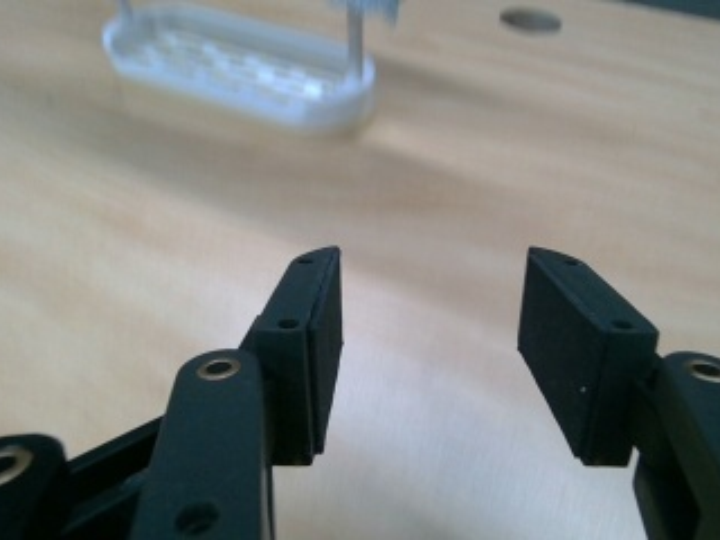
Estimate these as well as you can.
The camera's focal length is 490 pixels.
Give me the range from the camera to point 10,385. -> About 7 inches
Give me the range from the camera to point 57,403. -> About 6 inches
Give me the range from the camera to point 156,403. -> About 6 inches
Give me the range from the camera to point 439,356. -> About 7 inches
